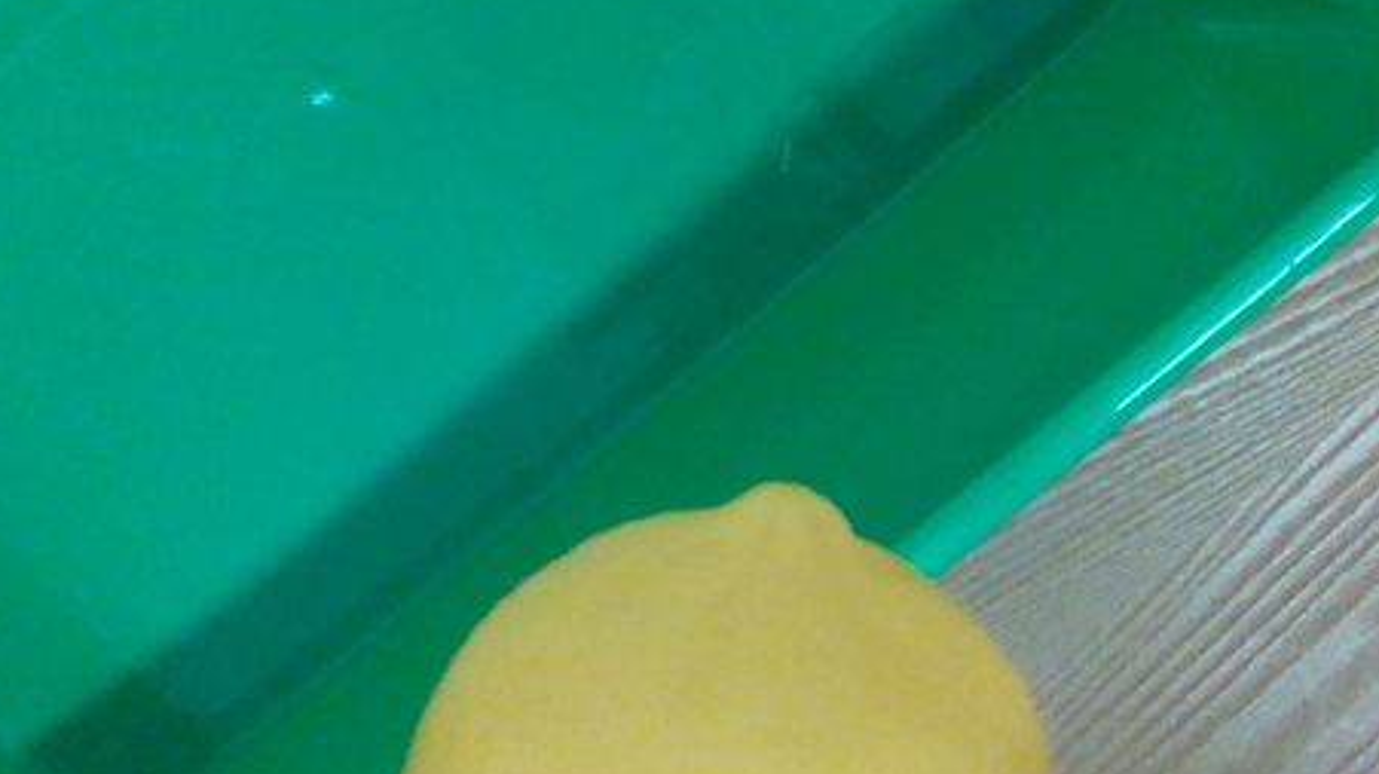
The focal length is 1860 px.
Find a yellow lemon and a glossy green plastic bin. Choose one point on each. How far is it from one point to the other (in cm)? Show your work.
Yellow lemon: at (729, 726), depth ≈ 12.7 cm
Glossy green plastic bin: at (469, 19), depth ≈ 45.7 cm
Gap in the image plane ≈ 10.6 cm
Depth gap = 45.7 − 12.7 = 33.0 cm
Straight-line distance = √(gap in the image plane² + depth gap²) = √(10.6² + 33.0²) = 34.7 cm
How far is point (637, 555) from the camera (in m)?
0.141
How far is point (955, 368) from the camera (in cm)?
40.4
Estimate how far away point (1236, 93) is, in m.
0.412
